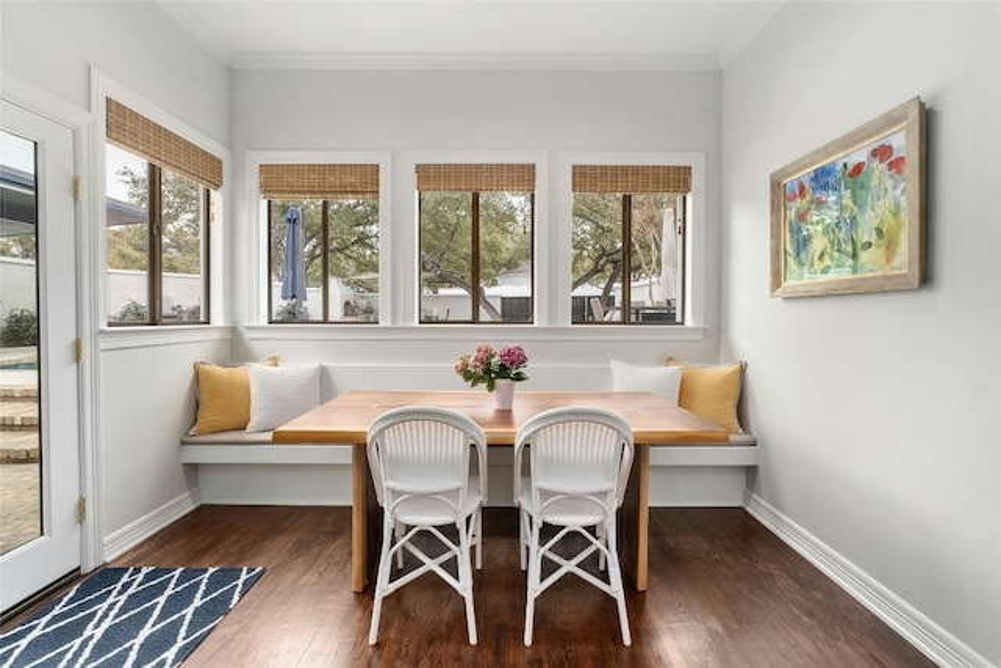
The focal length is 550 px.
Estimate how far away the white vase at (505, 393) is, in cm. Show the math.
Endpoints: (505, 379), (501, 411)
Real size ≈ 15.7 cm
Size in the image = √((505 - 501)² + (411 - 379)²) = 32 px
Depth = focal length × real size / size in the image = 550 × 15.7 / 32 = 269.8 cm
